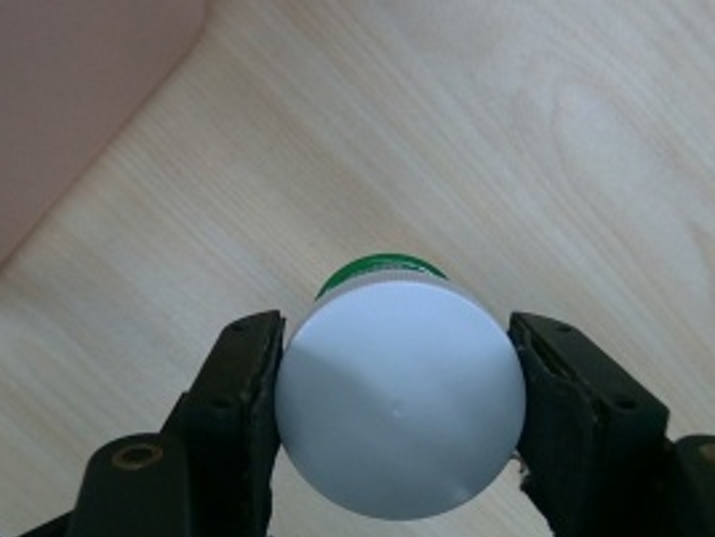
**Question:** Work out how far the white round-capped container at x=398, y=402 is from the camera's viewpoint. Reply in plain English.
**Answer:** Roughly 82mm from the viewpoint.

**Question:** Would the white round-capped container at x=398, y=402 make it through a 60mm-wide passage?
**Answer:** yes

